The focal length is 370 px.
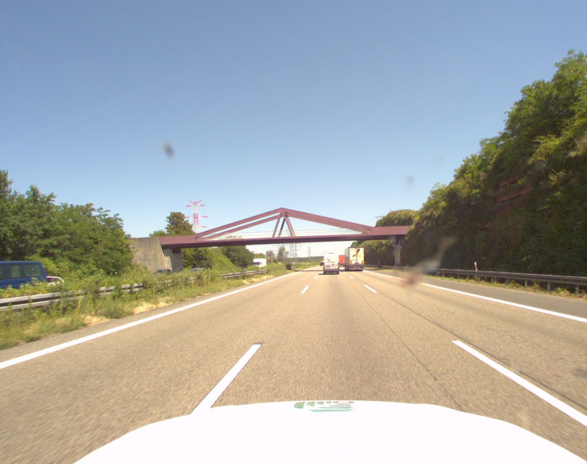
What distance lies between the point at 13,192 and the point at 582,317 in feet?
166

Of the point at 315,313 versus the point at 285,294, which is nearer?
the point at 315,313

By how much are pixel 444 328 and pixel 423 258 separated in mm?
41036

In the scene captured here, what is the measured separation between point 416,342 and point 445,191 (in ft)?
123

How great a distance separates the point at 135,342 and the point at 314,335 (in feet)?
11.7

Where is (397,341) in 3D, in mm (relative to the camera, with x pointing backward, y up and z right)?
(-6858, -2056, 2004)

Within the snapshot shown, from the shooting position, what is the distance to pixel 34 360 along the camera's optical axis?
6.35 metres

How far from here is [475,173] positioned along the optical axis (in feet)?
114

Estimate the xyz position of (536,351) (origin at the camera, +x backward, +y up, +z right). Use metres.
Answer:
(-5.73, -1.93, 4.00)

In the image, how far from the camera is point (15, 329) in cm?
883

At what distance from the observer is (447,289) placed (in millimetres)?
18479

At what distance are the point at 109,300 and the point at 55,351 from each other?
615 centimetres

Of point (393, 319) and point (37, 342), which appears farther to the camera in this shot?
point (393, 319)

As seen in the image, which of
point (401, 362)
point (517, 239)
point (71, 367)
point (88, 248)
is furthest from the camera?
point (88, 248)

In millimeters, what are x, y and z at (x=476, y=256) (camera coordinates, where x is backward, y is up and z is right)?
(-30208, -2069, 15428)

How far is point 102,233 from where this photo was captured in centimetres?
5336

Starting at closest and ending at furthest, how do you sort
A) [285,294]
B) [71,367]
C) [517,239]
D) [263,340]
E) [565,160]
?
[71,367], [263,340], [285,294], [565,160], [517,239]

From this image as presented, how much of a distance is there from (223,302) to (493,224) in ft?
77.6

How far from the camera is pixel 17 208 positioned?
1650 inches

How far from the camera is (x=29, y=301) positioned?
1004cm

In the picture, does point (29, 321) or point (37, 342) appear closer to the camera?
point (37, 342)

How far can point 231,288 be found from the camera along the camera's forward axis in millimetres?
24057

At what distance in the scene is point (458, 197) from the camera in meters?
38.3
